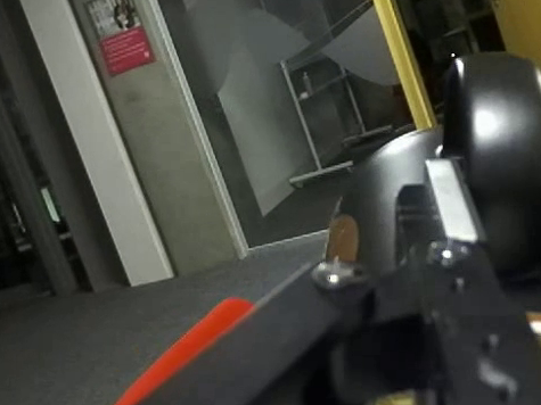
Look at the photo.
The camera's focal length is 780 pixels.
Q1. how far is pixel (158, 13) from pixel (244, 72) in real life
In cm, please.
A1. Around 83.3 cm, point to point.

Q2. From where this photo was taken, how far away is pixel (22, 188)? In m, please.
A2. Around 5.174 m.

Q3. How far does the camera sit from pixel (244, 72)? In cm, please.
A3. Roughly 494.0 cm.

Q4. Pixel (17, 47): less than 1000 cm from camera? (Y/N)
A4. Y

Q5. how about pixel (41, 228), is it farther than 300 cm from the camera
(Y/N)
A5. Y

